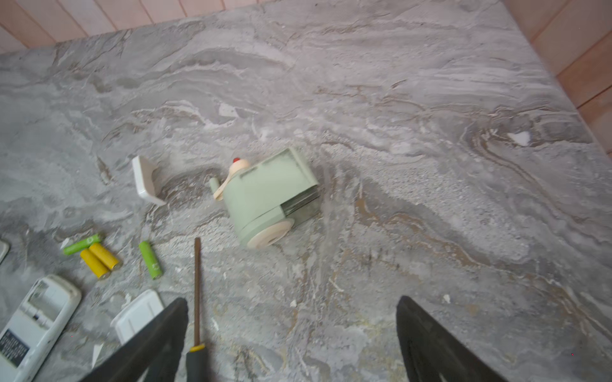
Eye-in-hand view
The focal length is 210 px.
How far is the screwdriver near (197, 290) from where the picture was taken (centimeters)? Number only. 22.1
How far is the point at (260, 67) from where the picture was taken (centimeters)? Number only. 32.7
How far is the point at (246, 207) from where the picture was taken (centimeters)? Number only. 19.1
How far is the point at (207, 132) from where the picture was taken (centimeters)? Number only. 29.5
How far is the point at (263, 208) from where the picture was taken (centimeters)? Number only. 18.8
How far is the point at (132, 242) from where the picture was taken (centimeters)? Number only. 25.3
